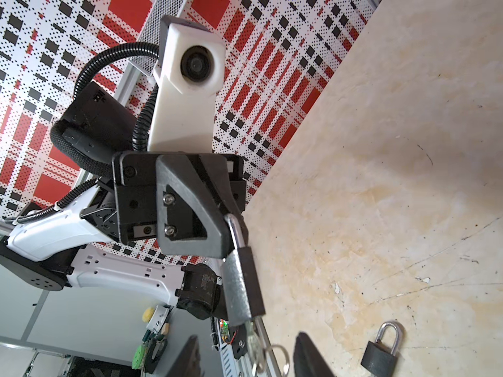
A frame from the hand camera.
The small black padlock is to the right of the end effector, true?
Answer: Yes.
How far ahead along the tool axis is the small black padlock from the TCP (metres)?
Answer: 0.111
